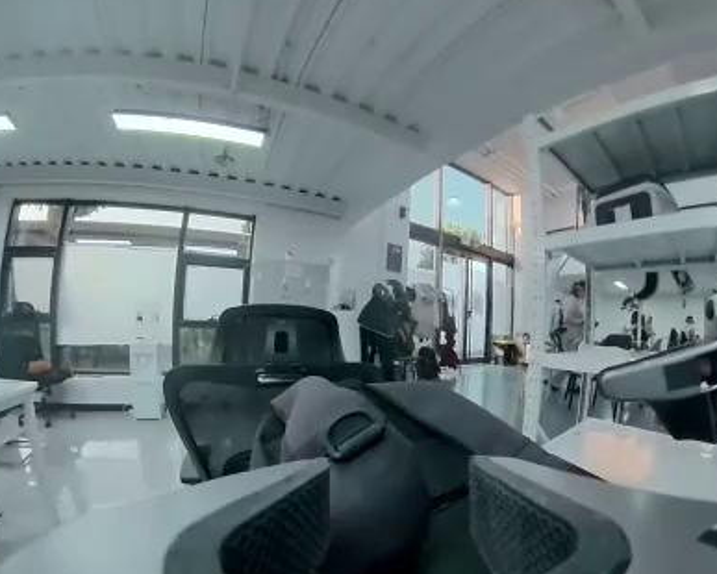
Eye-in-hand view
[INFO] closer to viewer the surface at 152,286 vs the surface at 243,345: surface at 243,345
[INFO] the surface at 312,121 distance from lens (meters): 2.59
[INFO] viewer distance to the surface at 341,297 (meters): 3.99
